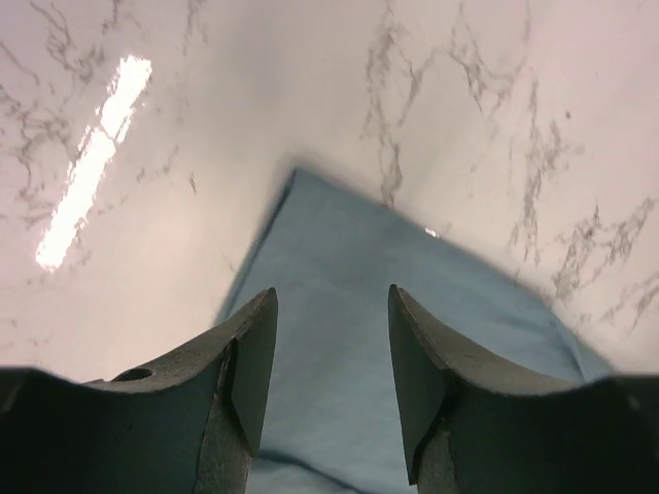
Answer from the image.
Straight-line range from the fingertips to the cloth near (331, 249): 2.7 inches.
